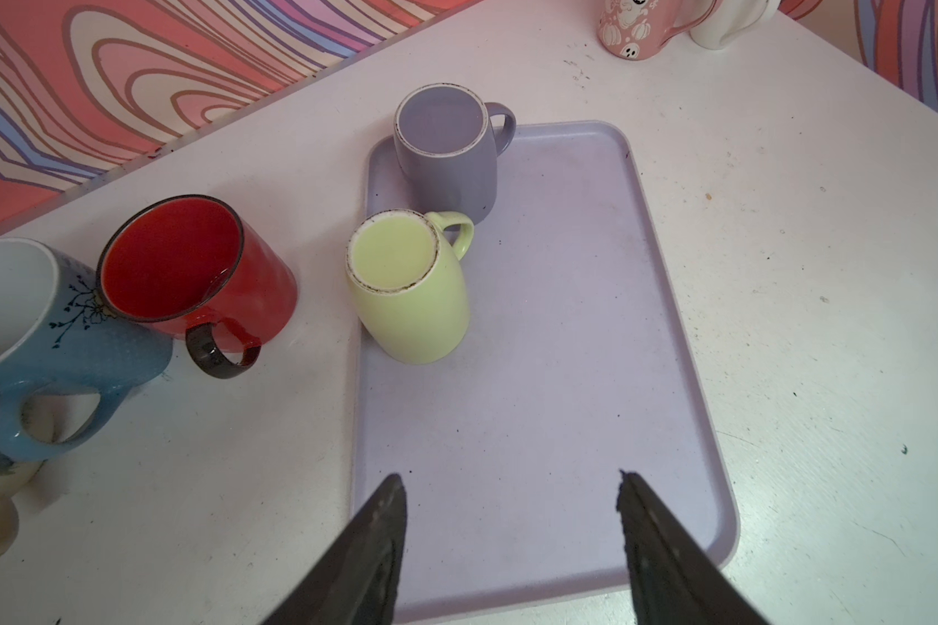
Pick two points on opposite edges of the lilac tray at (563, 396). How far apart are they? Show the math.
Physical size ≈ 27.5 cm
Opposite edges: (356, 421), (681, 327)
Apparent size = √((681 - 356)² + (421 - 327)²) = 338 px
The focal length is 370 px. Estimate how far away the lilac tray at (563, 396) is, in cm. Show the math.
Depth = focal length · physical size / apparent size = 370 · 27.5 / 338 = 30.1 cm
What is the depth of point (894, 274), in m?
0.356
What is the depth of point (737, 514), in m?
0.263
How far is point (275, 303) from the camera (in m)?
0.291
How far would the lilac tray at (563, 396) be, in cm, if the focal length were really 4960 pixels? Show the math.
Depth = focal length · physical size / apparent size = 4960 · 27.5 / 338 = 403.6 cm
